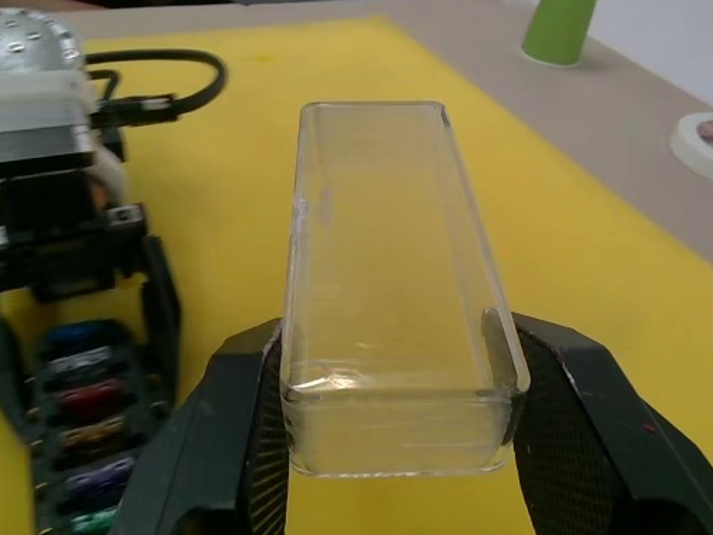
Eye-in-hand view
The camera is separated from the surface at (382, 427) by 80 mm.
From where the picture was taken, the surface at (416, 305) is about 96 mm away.
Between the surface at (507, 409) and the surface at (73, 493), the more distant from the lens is the surface at (73, 493).
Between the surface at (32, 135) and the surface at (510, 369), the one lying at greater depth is the surface at (32, 135).
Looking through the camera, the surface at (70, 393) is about 203 mm away.
